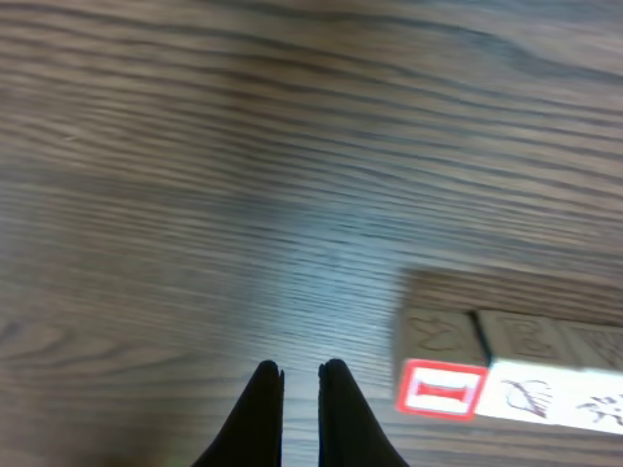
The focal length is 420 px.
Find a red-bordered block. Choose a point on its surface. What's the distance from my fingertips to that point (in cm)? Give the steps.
Where the fingertips would meet: pixel (290, 383), depth ≈ 9.5 cm
Red-bordered block: pixel (441, 387), depth ≈ 15.7 cm
Forward = object depth − fingertip depth = 15.7 − 9.5 = 6.2 cm
Right of the fingertips ≈ 5.6 cm
Down from the fingertips ≈ 2.4 cm
Total distance = √(forward² + right² + down²) = √(6.2² + 5.6² + 2.4²) = 8.7 cm
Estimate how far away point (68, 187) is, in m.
0.17
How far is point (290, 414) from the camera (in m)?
0.22
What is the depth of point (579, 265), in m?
0.16
